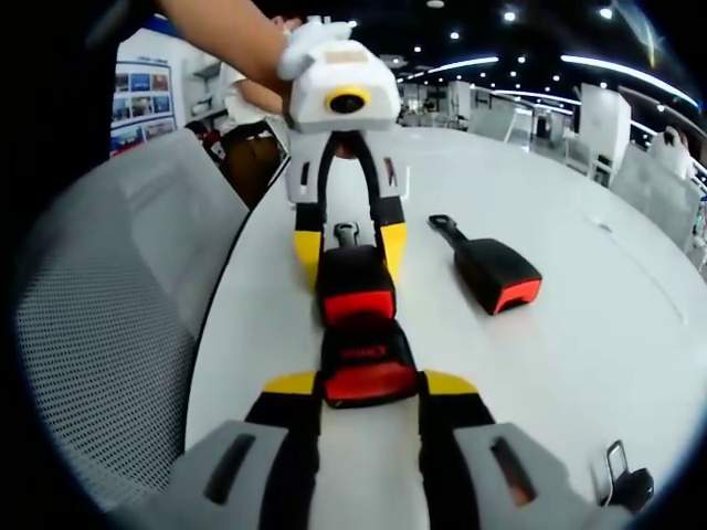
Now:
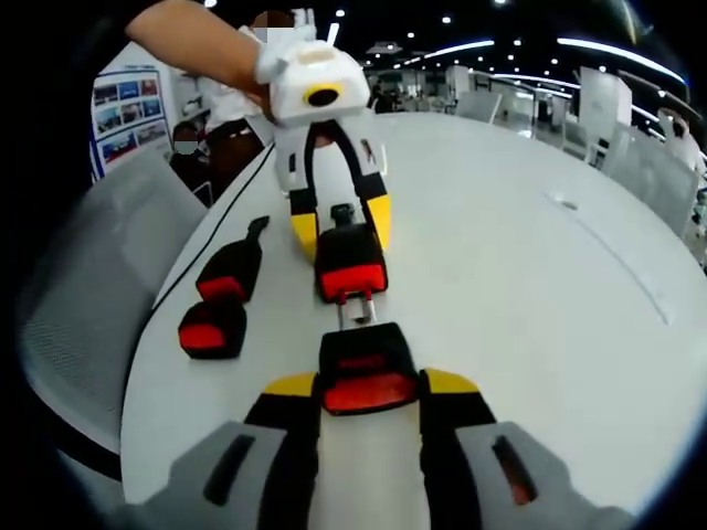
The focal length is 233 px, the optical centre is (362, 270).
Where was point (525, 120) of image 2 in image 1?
[523, 136]
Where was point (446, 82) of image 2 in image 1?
[448, 97]
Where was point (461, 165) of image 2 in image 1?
[510, 184]
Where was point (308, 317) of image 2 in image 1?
[474, 331]
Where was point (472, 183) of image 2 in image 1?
[530, 204]
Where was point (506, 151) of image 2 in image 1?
[535, 172]
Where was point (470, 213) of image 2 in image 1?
[544, 232]
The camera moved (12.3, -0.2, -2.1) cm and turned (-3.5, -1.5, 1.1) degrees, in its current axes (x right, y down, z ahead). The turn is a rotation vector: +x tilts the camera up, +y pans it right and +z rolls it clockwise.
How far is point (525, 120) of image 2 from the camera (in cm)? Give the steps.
In image 1: (523, 136)
Lens distortion: too large to triangulate
Depth by eye ≈ 354.8 cm
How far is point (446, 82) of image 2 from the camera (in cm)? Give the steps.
In image 1: (448, 97)
Lens distortion: too large to triangulate
Depth by eye ≈ 409.9 cm
